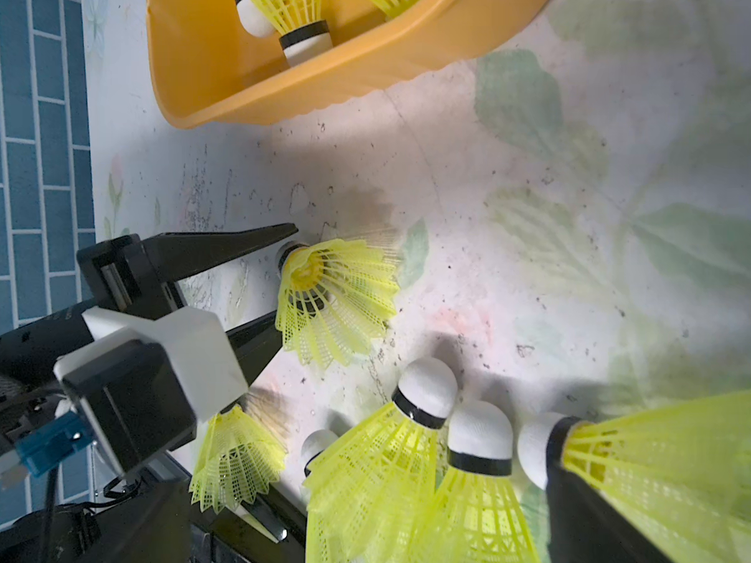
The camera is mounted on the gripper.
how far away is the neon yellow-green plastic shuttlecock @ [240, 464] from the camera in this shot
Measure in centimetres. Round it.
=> 30 cm.
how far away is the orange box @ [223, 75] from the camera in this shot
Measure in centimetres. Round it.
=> 29 cm.
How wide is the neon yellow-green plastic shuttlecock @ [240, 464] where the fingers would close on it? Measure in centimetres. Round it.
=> 6 cm.
